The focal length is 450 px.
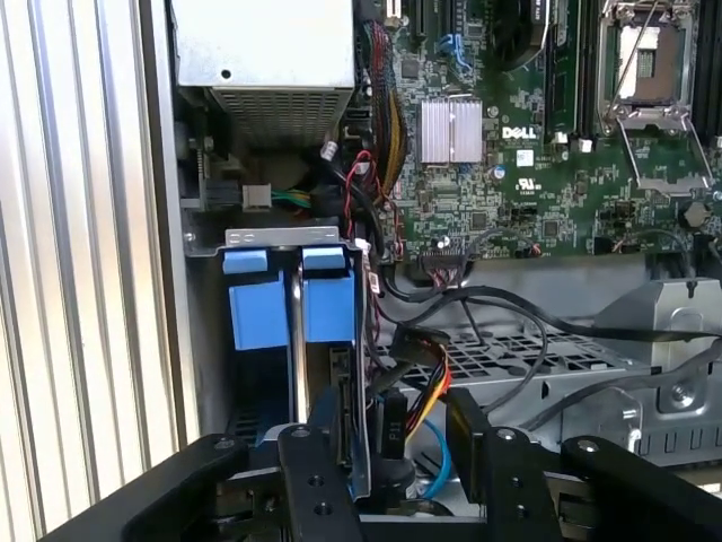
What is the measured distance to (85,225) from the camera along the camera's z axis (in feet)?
1.024

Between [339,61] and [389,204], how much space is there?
161mm

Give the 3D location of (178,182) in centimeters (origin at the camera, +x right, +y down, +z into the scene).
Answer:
(-6.6, -3.4, 16.0)

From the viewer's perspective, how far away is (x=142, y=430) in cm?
33.8

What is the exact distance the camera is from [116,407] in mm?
332

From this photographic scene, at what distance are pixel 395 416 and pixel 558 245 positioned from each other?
24.3 cm

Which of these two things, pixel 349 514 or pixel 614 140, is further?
pixel 614 140

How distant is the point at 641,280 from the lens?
1.224ft

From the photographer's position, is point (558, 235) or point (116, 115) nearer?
point (116, 115)

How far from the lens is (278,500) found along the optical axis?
10.3 cm

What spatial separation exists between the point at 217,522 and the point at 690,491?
0.328 ft

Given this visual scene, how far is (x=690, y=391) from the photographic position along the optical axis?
286 mm

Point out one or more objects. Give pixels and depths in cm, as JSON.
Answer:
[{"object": "disk", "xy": [329, 308], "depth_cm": 18.3}]

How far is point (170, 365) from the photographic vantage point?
334mm

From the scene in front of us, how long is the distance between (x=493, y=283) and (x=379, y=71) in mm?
188

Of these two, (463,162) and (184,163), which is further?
(463,162)

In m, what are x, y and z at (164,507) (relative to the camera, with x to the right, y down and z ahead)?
(-0.038, 0.044, 0.084)

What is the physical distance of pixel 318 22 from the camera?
0.522 feet
